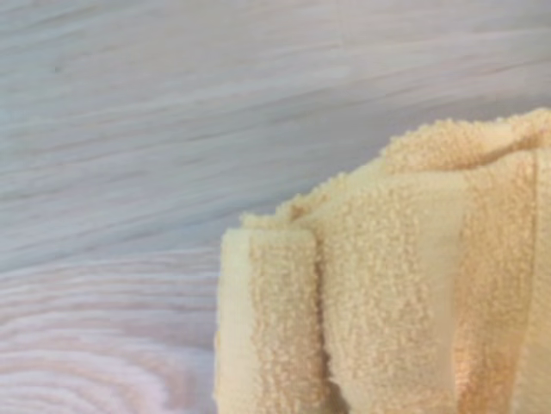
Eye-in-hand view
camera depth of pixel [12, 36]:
198 mm.
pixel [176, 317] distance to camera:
174 mm.
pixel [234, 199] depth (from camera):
181 mm.
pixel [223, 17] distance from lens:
194 mm.
